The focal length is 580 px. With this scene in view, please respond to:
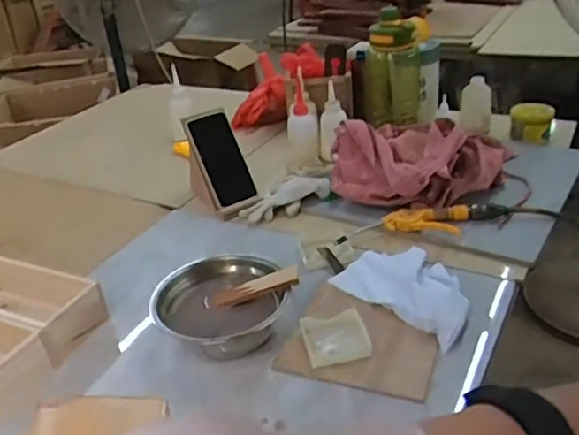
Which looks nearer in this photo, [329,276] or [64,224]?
[329,276]

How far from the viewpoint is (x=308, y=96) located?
1.210 metres

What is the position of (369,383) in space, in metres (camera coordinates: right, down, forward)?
(0.093, 0.191, 0.671)

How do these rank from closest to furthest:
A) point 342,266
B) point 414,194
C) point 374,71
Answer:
point 342,266
point 414,194
point 374,71

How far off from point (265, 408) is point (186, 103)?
0.905 metres

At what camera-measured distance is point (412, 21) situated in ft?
3.481

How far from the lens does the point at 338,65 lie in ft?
3.999

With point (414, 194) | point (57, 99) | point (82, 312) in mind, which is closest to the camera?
point (82, 312)

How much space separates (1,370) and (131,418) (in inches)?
18.03

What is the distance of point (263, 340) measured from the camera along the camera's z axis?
0.732m

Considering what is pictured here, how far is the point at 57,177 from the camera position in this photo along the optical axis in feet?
4.192

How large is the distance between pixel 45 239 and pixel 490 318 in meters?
0.764

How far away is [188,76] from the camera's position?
250.2 cm

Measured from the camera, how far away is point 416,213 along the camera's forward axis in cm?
93.9

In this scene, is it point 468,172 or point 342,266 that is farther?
point 468,172

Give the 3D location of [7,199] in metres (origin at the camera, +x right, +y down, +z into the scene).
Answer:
(-0.577, -0.037, 1.194)

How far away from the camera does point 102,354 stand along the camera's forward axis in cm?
76.7

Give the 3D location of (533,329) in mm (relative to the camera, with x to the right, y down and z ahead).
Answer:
(744, 341, 1780)

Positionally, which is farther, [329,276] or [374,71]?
[374,71]

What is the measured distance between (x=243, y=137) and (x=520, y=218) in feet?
2.251

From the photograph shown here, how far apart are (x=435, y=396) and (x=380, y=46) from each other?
2.358 ft

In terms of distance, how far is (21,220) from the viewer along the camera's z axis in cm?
112.0

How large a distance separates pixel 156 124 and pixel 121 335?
2.340 feet
